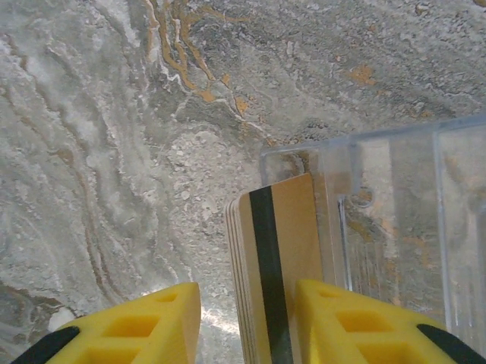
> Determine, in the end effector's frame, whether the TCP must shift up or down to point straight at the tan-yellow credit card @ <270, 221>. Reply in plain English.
For pointing at the tan-yellow credit card @ <270, 221>, the required vertical shift in the gripper frame is up.
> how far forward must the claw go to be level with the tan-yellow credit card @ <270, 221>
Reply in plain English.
Only counting the approach direction, the tan-yellow credit card @ <270, 221> is forward of the fingertip plane by 0.008 m.
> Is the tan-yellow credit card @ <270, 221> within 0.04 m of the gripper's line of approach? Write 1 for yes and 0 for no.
1
